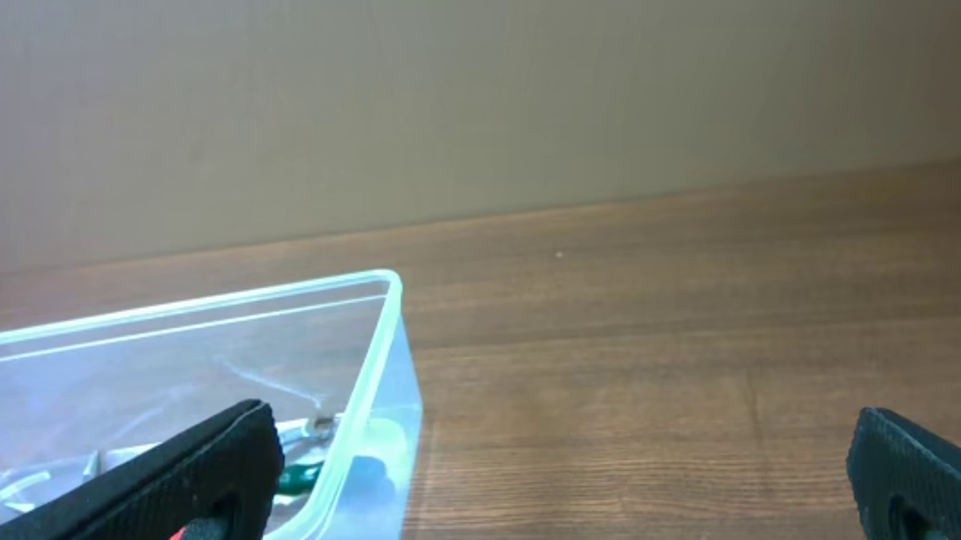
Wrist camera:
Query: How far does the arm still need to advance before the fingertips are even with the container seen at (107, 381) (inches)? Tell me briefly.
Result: Estimated 8.5 inches.
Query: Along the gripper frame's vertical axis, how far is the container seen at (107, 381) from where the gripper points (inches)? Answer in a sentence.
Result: It's 6.9 inches down in the gripper's frame.
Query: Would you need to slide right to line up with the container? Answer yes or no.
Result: no
